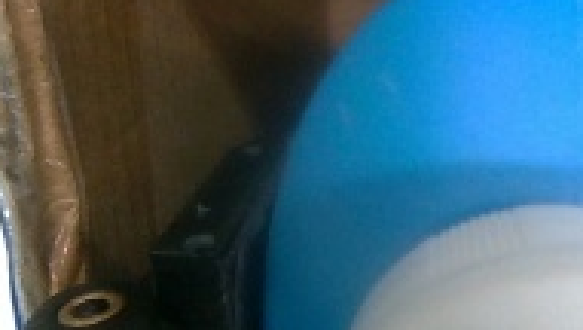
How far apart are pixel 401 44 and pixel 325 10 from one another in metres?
0.143

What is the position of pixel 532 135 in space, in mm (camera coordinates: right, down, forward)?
(25, -3, 65)

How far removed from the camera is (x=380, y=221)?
7.0cm

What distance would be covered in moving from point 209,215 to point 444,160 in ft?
0.094

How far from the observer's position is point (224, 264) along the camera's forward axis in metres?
0.073

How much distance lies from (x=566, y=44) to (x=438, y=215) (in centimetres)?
2.3

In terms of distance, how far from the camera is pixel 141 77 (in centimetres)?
9.6

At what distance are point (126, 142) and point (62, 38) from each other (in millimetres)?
13

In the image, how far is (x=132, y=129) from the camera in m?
0.078

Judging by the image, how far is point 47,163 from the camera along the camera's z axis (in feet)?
0.250

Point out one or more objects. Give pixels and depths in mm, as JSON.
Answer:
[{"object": "blue bottle", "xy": [526, 148], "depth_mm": 65}]

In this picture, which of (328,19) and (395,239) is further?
(328,19)

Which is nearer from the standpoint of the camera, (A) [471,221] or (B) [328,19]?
(A) [471,221]

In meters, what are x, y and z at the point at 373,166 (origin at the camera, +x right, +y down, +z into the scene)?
(0.009, 0.000, 0.071)

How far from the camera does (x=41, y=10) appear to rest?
7.3 cm

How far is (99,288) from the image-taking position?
7.4cm

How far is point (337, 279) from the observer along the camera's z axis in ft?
0.241
